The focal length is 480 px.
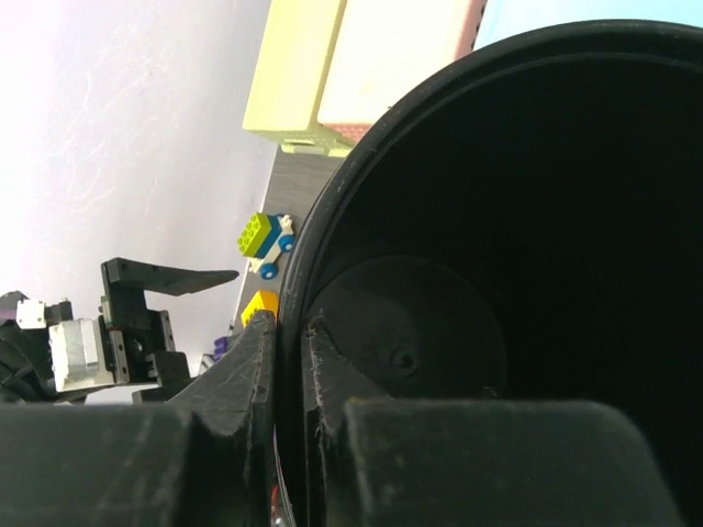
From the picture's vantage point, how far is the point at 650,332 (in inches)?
8.64

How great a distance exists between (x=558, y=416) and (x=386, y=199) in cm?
16.6

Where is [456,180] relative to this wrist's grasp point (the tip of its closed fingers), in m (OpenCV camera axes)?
(0.062, -0.054, 0.053)

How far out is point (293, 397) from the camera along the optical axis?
120mm

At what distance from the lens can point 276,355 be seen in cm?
12.1

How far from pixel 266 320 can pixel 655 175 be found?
0.542ft

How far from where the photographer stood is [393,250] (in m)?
0.23

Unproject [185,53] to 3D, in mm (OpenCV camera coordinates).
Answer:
(-271, -343, 749)

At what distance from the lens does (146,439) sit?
0.115 ft

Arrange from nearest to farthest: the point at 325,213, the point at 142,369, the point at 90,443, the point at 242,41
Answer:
the point at 90,443 → the point at 325,213 → the point at 142,369 → the point at 242,41

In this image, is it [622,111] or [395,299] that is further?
[395,299]

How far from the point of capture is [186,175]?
80.2 centimetres

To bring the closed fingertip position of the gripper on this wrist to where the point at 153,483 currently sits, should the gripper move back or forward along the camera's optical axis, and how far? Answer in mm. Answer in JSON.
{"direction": "back", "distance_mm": 112}

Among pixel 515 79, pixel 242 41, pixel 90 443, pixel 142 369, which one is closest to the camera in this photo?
pixel 90 443

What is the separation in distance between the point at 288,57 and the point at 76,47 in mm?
317

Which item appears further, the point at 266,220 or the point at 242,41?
the point at 242,41

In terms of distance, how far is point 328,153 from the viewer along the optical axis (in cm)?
67.5

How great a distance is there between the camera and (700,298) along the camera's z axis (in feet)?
0.69

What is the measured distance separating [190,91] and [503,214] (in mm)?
697

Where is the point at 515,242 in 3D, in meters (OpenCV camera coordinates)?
(0.075, -0.010, 0.228)

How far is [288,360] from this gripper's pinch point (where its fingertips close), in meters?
0.03

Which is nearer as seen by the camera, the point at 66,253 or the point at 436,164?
the point at 436,164

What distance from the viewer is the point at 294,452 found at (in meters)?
0.12

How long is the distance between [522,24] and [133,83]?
59.0 centimetres

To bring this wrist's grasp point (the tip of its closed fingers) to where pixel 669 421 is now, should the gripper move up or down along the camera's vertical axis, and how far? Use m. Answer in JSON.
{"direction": "down", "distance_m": 0.046}

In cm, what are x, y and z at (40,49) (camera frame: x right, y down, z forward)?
(-44.1, -30.4, 62.8)

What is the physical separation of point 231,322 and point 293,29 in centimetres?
53.2
